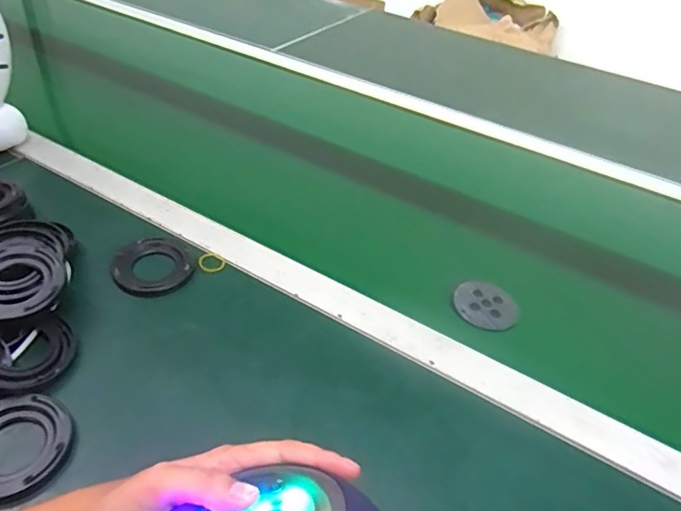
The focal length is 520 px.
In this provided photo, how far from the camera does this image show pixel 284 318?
1.521 feet

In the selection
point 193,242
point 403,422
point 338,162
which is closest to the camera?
point 403,422

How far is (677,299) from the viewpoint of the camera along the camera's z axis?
55.3cm

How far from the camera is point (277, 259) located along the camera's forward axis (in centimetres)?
52.5

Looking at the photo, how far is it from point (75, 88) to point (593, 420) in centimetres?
92.0

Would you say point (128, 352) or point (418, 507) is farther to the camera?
point (128, 352)

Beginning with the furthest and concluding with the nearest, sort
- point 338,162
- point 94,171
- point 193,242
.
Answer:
point 338,162, point 94,171, point 193,242

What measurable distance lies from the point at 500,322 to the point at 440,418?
13.2cm

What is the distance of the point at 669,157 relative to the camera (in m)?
0.83

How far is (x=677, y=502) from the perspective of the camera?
1.209 feet

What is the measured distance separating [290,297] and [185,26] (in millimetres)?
672

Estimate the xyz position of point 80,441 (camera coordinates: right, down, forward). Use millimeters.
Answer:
(-182, 130, 356)

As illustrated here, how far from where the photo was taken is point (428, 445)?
38.6 cm

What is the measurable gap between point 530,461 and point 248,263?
29.8cm

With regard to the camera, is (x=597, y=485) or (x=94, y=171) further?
(x=94, y=171)

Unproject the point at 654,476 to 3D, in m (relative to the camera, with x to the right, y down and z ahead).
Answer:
(0.229, 0.161, 0.387)

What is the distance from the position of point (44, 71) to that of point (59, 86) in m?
0.04

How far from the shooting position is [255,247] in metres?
0.53

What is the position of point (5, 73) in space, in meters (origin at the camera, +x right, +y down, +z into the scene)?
(-0.370, -0.201, 0.559)

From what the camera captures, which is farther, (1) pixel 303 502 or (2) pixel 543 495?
(2) pixel 543 495

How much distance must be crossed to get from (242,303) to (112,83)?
594 mm

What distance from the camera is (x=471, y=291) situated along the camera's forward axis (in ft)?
1.71

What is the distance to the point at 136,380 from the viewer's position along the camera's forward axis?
404 millimetres
